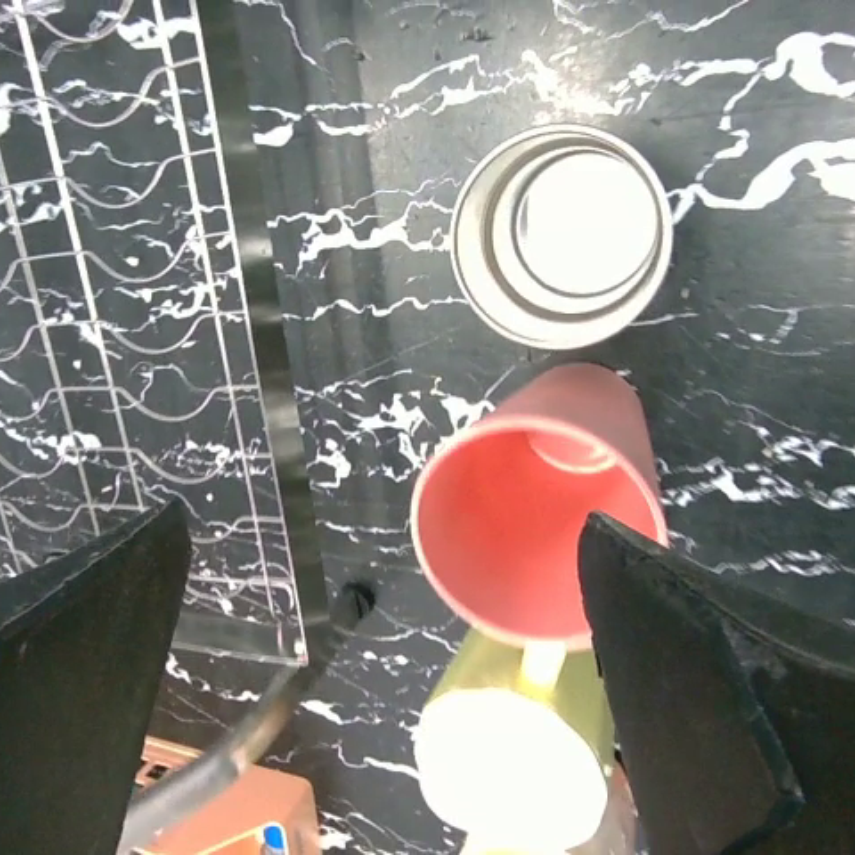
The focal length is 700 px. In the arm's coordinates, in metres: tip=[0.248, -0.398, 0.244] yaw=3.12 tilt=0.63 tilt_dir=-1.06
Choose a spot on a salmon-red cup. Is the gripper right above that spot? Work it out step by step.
Salmon-red cup: at (504, 497)
Going straight down, the gripper lands at: (542, 334)
Error right in the image ≈ -0.003 m
Error up in the image ≈ -0.062 m
Image right, in the arm's axes = (cos(yaw), sin(yaw)) = (cos(3.12), sin(3.12)) = (-1.000, 0.022)
Image up, in the arm's axes = (-sin(yaw), cos(yaw)) = (-0.022, -1.000)
Move = error right × image right + error up × image up = -0.003 × (-1.000, 0.022) + (-0.062) × (-0.022, -1.000) = (0.004, 0.062) m
Goal = tip + move = (0.248, -0.398) + (0.004, 0.062) = (0.252, -0.336) m
Length of the move = √(0.004² + 0.062²) = 0.062 m
Lined up (within 0.02 m)? 0.062 ≥ 0.02, so no
